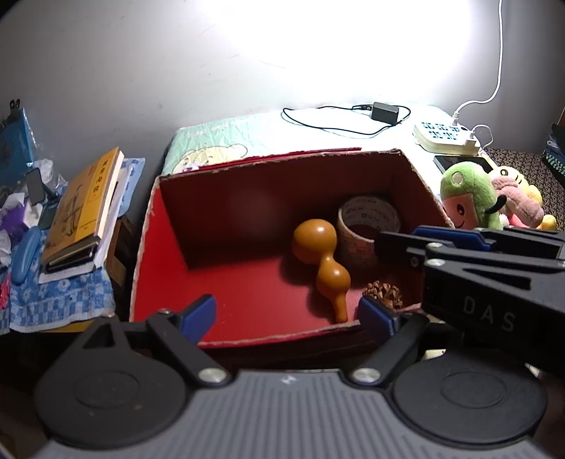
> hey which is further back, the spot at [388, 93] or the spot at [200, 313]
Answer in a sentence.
When the spot at [388, 93] and the spot at [200, 313] are compared by camera distance, the farther is the spot at [388, 93].
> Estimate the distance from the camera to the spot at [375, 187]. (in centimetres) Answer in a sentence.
Looking through the camera, the spot at [375, 187] is about 33.3 centimeters away.
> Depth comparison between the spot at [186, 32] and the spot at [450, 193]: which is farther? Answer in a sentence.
Checking the spot at [186, 32] against the spot at [450, 193], the farther from the camera turns out to be the spot at [186, 32].
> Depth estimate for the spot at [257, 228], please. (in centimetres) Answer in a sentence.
In camera coordinates, the spot at [257, 228] has a depth of 35.3 centimeters.
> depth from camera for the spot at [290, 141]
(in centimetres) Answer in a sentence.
The picture puts the spot at [290, 141] at a depth of 52.3 centimeters.
